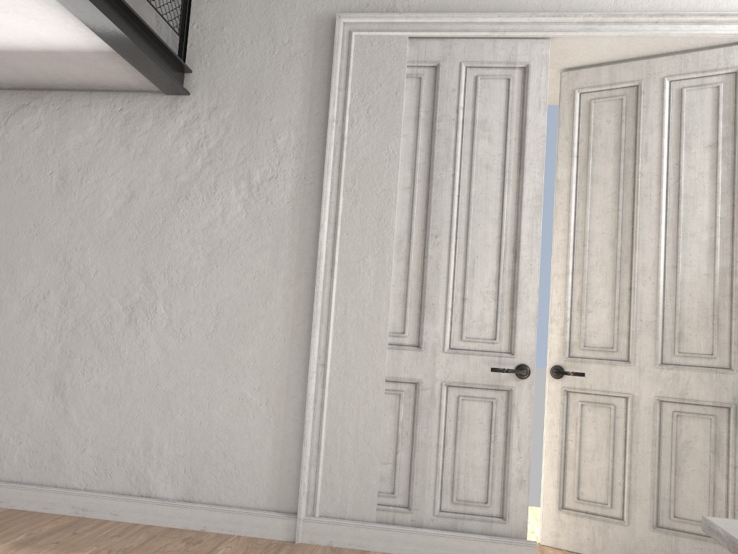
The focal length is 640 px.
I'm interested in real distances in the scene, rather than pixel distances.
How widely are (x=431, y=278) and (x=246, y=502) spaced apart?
5.19 ft

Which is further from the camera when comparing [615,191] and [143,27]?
[615,191]

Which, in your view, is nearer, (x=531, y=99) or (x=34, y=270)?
(x=531, y=99)

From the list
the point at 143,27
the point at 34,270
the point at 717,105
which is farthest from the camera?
the point at 34,270

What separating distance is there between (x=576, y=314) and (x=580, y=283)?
18cm

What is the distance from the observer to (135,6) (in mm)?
3865

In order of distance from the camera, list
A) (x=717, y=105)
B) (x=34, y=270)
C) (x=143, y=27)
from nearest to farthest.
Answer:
1. (x=143, y=27)
2. (x=717, y=105)
3. (x=34, y=270)

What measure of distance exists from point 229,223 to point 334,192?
629 millimetres

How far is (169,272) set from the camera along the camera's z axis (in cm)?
367

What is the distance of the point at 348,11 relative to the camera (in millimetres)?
3679

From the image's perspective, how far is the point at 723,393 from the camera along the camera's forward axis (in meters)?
3.27

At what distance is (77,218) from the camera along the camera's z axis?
12.4 ft

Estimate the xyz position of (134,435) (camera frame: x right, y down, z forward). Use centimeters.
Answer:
(-132, 86, 361)

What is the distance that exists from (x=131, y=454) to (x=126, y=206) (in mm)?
1419

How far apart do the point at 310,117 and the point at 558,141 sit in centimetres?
150

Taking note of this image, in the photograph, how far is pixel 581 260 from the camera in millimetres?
3730

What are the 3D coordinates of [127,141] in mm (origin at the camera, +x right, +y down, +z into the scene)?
(-1428, -838, 3787)

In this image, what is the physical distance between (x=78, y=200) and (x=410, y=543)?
107 inches

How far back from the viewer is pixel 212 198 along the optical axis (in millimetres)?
3678

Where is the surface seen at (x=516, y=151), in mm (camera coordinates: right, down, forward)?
(810, -721, 3512)

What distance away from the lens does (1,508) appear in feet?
11.9

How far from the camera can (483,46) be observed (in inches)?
141

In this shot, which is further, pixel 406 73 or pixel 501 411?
pixel 406 73
